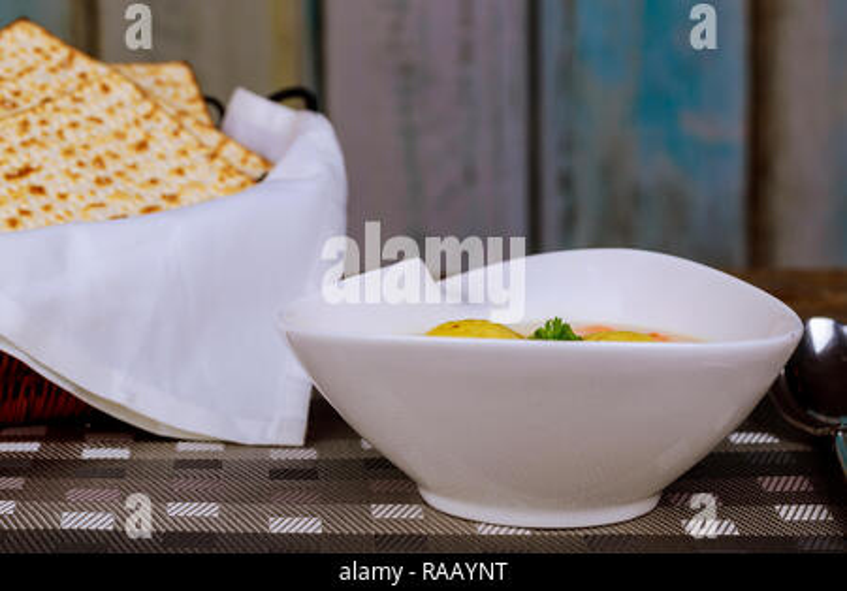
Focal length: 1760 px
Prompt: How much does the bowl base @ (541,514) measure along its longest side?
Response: It measures roughly 7.5 centimeters.

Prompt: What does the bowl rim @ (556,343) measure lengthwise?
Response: 16.7 centimeters, roughly.

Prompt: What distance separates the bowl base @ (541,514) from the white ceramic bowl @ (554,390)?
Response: It comes to 5.6 centimeters.

